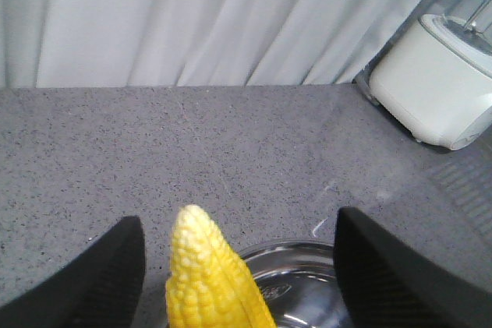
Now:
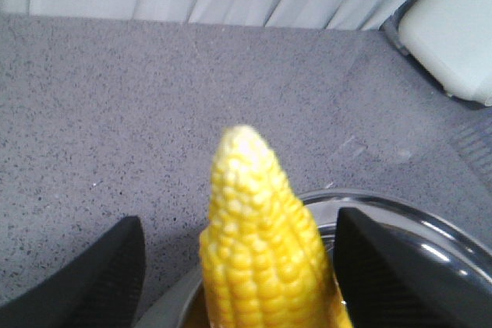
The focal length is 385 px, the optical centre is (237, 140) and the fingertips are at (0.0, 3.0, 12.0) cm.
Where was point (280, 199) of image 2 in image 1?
[217, 256]
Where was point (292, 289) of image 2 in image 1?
[226, 319]
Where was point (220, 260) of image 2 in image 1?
[177, 300]
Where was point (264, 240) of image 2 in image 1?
[206, 285]
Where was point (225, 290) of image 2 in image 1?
[181, 321]
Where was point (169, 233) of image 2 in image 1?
[155, 280]
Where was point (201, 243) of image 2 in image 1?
[166, 288]
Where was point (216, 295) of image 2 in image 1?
[175, 325]
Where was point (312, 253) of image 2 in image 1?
[242, 293]
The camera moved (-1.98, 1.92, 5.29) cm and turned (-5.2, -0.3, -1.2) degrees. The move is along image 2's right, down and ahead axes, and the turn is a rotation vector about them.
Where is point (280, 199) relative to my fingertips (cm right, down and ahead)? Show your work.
Match in image 1: (217, 256)
Lens distortion: small
With the camera's turn undone = (217, 256) rotated by (5.2, 0.3, 1.2) degrees = (217, 218)
Shift in x = 217 - 280 = -63 px
Pixels from centre = 217 - 237 = -20 px
Depth = (focal length · move right - pixels from centre · move ahead) / shift = (385 · (-1.98) - (-20) · 5.29) / (-63) = (-762.3 - (-105.8)) / (-63) = -656.5 / (-63) = 10.4 cm
Right of the camera = (x - centre x) · depth / focal length = (280 - 237) · 10.4 / 385 = 1.2 cm
Down from the camera = (y - centre y) · depth / focal length = (199 - 140) · 10.4 / 385 = 1.6 cm
From the fingertips = (right, down, depth) - fingertips = (1.2, 1.6, 10.4) - (0.0, 3.0, 12.0) = (1.2, -1.4, -1.6) cm
Between the fingers? no
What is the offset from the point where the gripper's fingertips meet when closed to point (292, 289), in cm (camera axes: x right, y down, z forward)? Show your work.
Match in image 1: (226, 319)
Lens distortion: small
With the camera's turn undone = (226, 319) rotated by (5.2, 0.3, 1.2) degrees = (225, 278)
Shift in x = 225 - 292 = -67 px
Pixels from centre = 225 - 237 = -12 px
Depth = (focal length · move right - pixels from centre · move ahead) / shift = (385 · (-1.98) - (-12) · 5.29) / (-67) = (-762.3 - (-63.48)) / (-67) = -698.82 / (-67) = 10.4 cm
Right of the camera = (x - centre x) · depth / focal length = (292 - 237) · 10.4 / 385 = 1.5 cm
Down from the camera = (y - centre y) · depth / focal length = (289 - 140) · 10.4 / 385 = 4.0 cm
From the fingertips = (right, down, depth) - fingertips = (1.5, 4.0, 10.4) - (0.0, 3.0, 12.0) = (1.5, 1.0, -1.6) cm
Between the fingers? yes
